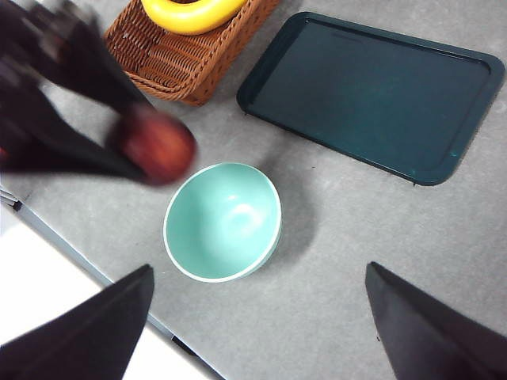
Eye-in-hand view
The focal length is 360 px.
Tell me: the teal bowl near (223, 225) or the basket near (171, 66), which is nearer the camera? The teal bowl.
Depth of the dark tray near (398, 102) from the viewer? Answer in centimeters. ~39.0 cm.
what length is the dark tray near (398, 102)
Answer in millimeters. ~268 mm.
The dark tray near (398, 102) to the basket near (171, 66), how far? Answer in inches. ~12.3 in.
